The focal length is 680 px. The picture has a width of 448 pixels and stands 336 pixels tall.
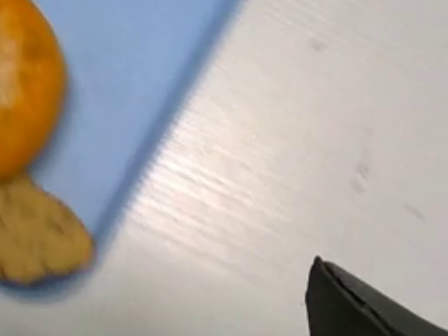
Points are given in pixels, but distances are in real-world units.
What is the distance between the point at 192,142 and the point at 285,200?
5.4 cm

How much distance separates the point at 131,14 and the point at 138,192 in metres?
0.09

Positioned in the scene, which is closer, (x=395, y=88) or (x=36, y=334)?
(x=36, y=334)

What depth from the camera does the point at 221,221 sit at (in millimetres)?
334

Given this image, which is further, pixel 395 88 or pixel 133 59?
pixel 395 88

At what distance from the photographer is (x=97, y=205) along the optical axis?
32.0 centimetres

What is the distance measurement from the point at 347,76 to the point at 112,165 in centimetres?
12.6

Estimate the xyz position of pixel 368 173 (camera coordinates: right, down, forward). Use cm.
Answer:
(7.1, 0.3, 34.7)

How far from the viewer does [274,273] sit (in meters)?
0.34

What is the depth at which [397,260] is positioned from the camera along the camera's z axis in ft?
1.13

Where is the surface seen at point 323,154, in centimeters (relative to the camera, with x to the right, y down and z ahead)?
(4.8, -0.7, 34.5)

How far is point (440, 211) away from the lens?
351 millimetres

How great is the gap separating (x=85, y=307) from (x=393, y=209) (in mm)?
161

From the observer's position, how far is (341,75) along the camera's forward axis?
0.35m

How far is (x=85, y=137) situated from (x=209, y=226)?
0.07 metres

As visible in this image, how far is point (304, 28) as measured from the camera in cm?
34.9

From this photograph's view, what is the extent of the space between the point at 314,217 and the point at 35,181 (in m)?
0.14

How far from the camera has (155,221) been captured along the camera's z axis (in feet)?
1.08

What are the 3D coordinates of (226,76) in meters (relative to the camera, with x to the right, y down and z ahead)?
(0.000, -0.045, 0.340)

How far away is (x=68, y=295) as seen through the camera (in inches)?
12.52
